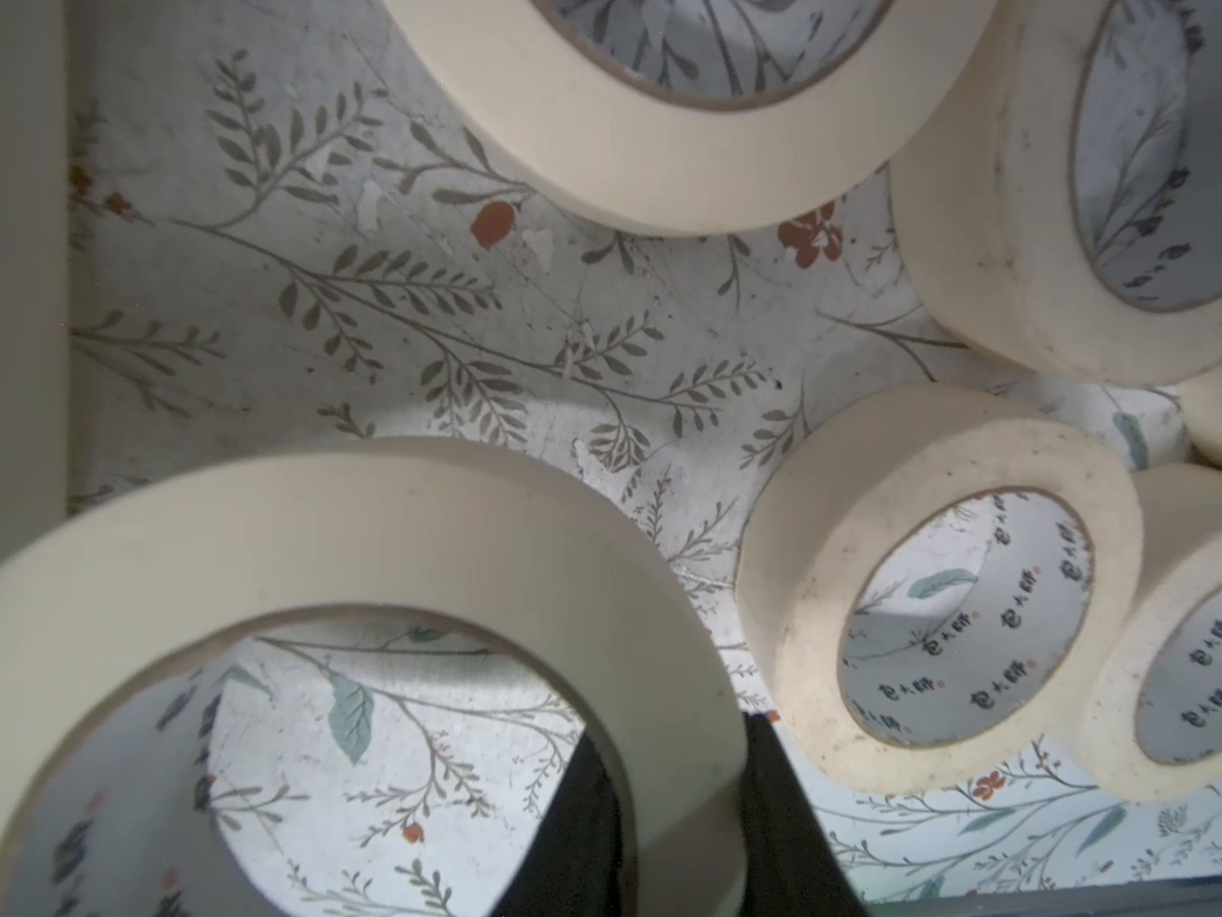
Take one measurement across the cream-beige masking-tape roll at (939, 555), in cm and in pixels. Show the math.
True size ≈ 12.0 cm
Opposite edges: (749, 519), (1097, 663)
Size in pixels = √((1097 - 749)² + (663 - 519)²) = 377 px
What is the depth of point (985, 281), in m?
0.118
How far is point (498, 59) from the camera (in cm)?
8.1
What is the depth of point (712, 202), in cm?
9.6
